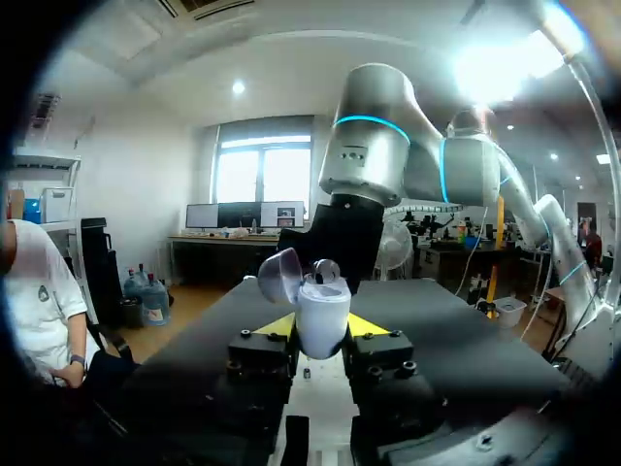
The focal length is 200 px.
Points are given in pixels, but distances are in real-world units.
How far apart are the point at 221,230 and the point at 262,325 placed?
2.379 meters

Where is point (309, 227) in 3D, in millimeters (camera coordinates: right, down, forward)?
(-146, -137, 2845)

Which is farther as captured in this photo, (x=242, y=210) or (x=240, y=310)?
(x=242, y=210)

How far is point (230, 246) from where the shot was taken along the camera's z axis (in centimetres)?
288.3

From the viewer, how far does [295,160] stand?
9.488 feet

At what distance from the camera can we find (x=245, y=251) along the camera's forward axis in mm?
2880

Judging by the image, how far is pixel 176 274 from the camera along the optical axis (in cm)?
238.0

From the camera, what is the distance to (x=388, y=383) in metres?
0.061

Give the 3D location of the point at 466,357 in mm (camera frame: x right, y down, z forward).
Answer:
(243, 199, 229)

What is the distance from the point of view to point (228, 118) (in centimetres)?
257.8

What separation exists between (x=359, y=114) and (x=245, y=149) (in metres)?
3.232

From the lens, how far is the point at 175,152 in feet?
7.266

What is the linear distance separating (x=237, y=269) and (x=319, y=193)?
167.2 centimetres

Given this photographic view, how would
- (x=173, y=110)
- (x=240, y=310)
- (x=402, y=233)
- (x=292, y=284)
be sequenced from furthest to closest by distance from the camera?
(x=173, y=110) > (x=402, y=233) > (x=240, y=310) > (x=292, y=284)

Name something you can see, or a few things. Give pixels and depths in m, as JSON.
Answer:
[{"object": "case", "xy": [322, 317], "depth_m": 0.092}]

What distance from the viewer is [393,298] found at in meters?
0.526

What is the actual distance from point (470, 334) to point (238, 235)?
2325 mm

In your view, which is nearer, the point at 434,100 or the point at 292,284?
the point at 292,284
